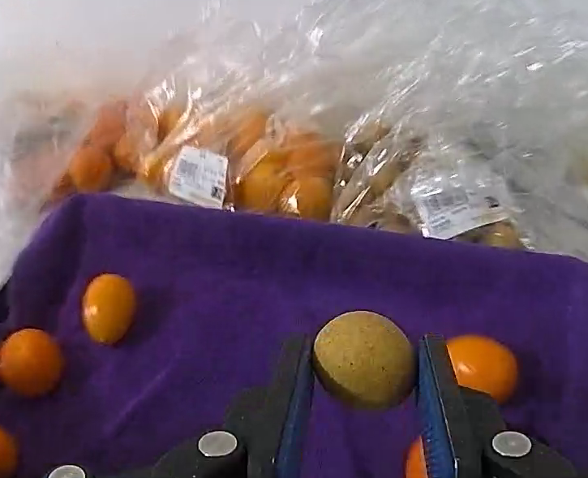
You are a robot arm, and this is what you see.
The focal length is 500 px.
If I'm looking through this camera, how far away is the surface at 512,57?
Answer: 262 mm
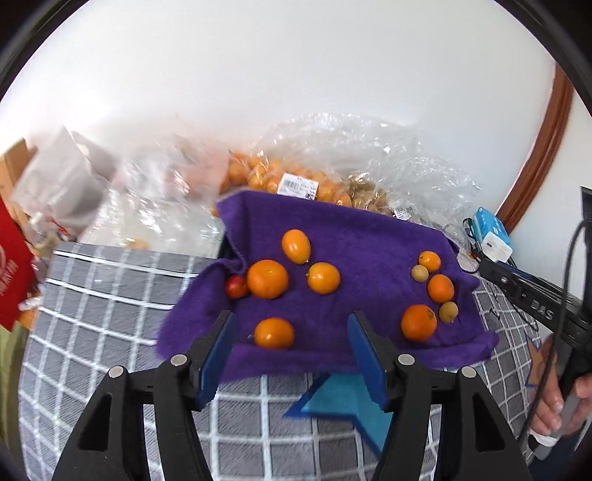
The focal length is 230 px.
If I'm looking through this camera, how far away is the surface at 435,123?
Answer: 332 mm
